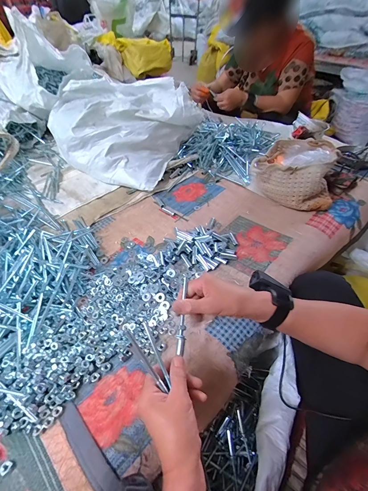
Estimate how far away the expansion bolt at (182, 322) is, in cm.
39.6
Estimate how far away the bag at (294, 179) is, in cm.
71.5
